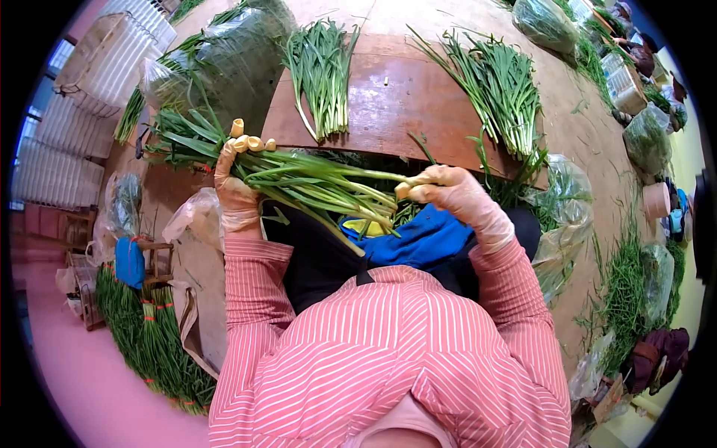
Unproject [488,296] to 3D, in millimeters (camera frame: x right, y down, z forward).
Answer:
(206, 113, 319)

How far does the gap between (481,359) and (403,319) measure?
92 millimetres

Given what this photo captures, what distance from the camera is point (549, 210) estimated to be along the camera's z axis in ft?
1.934

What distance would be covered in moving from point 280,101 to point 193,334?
112.3 cm

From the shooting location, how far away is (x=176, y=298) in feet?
2.835

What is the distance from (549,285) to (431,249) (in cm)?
52.0

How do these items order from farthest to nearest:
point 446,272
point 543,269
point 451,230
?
1. point 543,269
2. point 451,230
3. point 446,272

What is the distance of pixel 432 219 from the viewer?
0.524 m

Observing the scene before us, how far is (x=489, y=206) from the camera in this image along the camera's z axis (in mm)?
273

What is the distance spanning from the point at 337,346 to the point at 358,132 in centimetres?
45.7

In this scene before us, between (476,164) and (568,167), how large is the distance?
0.483m

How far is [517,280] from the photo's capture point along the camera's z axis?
10.49 inches

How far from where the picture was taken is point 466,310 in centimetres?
21.8

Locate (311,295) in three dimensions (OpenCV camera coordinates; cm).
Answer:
(-10.3, 14.1, 44.9)

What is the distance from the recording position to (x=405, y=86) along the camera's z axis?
0.500m

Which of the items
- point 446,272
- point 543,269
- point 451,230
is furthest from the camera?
point 543,269

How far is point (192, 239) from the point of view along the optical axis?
2.964ft

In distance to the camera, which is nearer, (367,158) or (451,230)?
(451,230)

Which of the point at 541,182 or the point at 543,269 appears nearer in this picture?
the point at 541,182

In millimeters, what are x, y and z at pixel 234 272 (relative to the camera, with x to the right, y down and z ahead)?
(-185, 67, 293)

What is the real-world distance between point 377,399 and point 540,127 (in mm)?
717

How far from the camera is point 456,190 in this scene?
0.284m

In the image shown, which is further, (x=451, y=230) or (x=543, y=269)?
(x=543, y=269)
